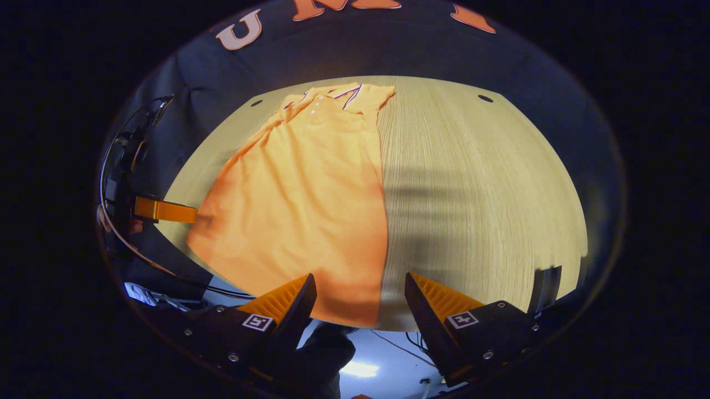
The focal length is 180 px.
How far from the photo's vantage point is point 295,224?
20.1 cm

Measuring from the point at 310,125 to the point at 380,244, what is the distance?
0.28m

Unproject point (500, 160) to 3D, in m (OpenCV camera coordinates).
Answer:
(0.244, -0.084, 0.220)

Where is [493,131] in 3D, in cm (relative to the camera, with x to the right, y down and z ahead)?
(29.2, -17.6, 26.1)

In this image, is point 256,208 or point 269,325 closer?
point 269,325

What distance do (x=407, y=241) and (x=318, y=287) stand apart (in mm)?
108

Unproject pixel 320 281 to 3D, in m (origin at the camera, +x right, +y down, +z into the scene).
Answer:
(-0.035, 0.089, 0.163)

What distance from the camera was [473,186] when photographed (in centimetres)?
20.3

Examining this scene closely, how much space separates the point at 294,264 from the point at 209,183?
0.29m

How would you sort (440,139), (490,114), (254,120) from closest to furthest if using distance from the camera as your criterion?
1. (440,139)
2. (490,114)
3. (254,120)

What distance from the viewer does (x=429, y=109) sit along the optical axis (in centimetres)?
31.6

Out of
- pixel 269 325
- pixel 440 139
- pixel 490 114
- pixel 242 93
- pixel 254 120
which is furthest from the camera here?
pixel 242 93

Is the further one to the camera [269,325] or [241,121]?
[241,121]

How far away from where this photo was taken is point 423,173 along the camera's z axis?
224 mm

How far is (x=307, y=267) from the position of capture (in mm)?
173

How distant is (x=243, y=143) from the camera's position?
1.106ft

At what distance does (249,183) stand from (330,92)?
35.0 centimetres

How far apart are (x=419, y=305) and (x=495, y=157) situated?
0.932 feet

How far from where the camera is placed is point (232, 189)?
9.79 inches

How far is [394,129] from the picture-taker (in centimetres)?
28.2

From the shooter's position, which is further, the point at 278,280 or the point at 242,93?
the point at 242,93

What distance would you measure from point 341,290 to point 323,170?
17.3 cm

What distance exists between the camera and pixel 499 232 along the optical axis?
0.16 metres
